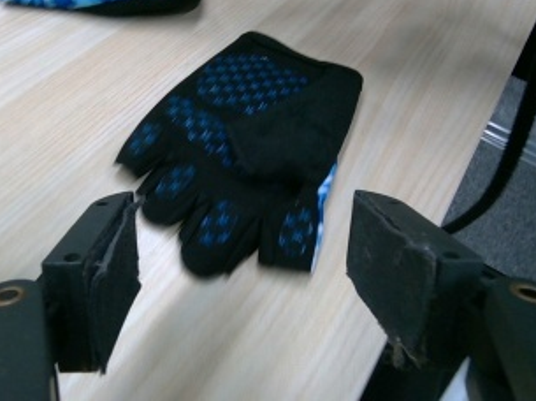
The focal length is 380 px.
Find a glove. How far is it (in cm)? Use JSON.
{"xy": [234, 143], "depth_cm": 16.1}
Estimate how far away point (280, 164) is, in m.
0.155
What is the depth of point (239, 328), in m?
0.135
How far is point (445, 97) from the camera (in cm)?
20.4
